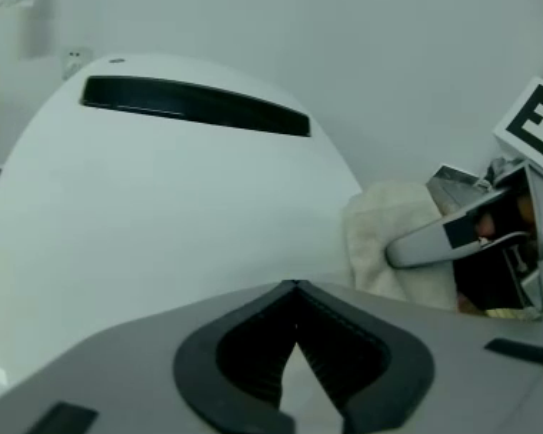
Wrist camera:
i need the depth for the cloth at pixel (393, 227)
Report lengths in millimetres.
172 mm
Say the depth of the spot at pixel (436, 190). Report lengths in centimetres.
108.0 cm
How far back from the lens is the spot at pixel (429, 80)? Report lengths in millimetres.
557 mm
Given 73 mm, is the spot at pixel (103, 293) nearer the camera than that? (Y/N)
N
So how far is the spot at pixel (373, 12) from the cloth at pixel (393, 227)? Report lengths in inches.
22.9 in
